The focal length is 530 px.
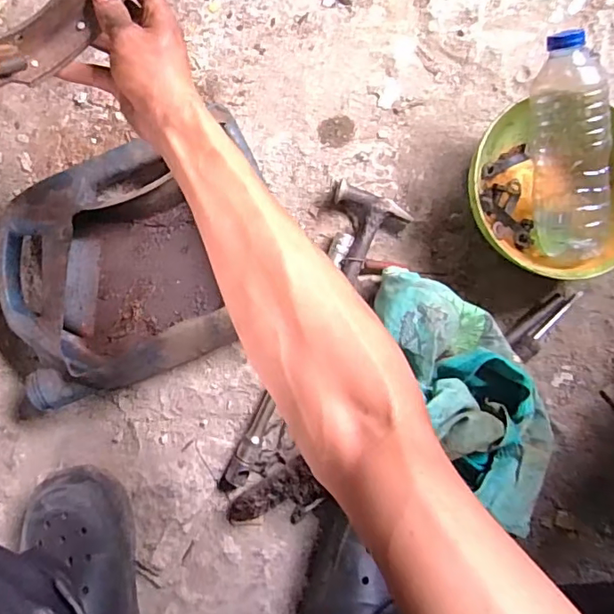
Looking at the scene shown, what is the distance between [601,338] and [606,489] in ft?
0.538

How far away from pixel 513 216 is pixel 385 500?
0.451 metres

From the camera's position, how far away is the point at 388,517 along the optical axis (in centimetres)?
25.4

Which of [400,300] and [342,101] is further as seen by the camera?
[342,101]

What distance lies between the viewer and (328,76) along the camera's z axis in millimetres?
609

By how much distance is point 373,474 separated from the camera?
272 millimetres

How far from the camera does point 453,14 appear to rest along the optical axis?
0.604 m

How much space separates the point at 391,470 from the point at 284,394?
0.260 feet

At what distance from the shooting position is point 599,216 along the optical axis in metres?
0.553

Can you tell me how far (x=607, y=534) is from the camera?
627 millimetres

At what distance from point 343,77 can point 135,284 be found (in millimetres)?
346

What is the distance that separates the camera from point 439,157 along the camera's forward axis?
2.007ft

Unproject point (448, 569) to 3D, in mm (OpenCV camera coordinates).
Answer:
(56, 104, 229)

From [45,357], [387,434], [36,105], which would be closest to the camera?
[387,434]

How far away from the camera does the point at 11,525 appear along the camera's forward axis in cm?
61.7

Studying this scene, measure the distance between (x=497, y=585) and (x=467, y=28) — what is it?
0.591 meters

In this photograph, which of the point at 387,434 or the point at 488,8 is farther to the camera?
the point at 488,8

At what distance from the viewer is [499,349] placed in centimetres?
56.0

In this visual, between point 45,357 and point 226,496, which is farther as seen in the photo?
point 226,496

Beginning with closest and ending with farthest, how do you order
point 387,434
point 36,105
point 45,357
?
point 387,434 → point 45,357 → point 36,105

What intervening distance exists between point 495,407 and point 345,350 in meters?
0.310

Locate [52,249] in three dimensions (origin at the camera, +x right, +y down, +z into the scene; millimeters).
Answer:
(-265, -60, 527)

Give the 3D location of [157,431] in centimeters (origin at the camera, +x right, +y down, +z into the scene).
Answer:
(-17.4, 14.1, 61.2)
